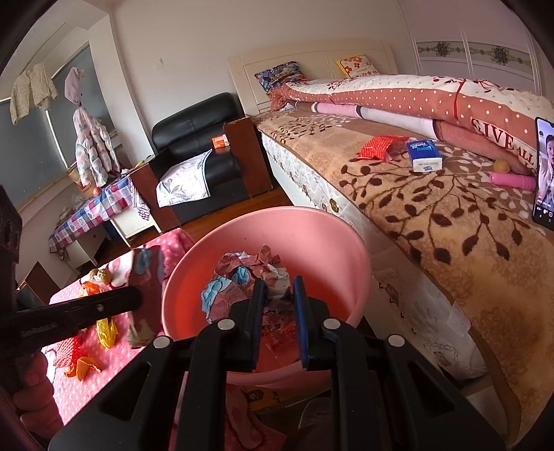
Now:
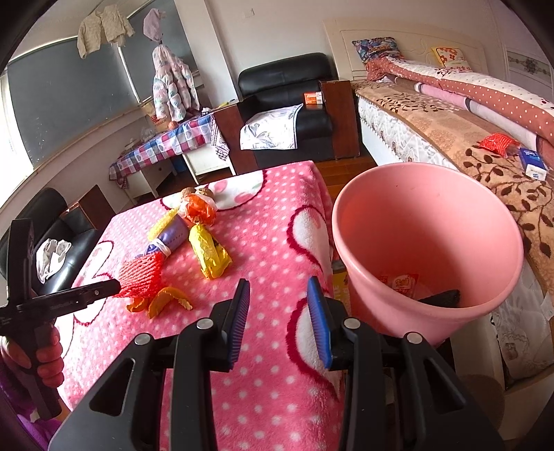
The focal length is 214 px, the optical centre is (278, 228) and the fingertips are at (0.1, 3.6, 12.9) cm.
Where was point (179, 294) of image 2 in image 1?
[90, 362]
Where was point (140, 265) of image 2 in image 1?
[65, 342]
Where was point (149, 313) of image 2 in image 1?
[78, 377]
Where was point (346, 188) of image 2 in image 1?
[180, 261]
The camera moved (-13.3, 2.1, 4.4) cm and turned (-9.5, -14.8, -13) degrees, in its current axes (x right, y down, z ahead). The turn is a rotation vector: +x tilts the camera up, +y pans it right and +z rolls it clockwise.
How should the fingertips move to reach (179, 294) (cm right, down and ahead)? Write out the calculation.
Match in image 1: (90, 362)
Lens distortion: too large to triangulate
Depth by eye ~ 20.4 cm
Right of the camera ~ -10.6 cm
Down from the camera ~ 7.0 cm
Offset = (right, down, depth) - fingertips = (-10.6, 7.0, 20.4) - (0.1, 3.6, 12.9) = (-10.7, 3.4, 7.5) cm
Between the fingers? no
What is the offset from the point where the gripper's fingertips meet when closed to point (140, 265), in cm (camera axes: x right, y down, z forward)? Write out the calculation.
Match in image 1: (65, 342)
Lens distortion: too large to triangulate
Depth by eye ~ 22.7 cm
Right of the camera ~ -17.4 cm
Down from the camera ~ 4.7 cm
Offset = (right, down, depth) - fingertips = (-17.4, 4.7, 22.7) - (0.1, 3.6, 12.9) = (-17.5, 1.1, 9.8) cm
Between the fingers? no
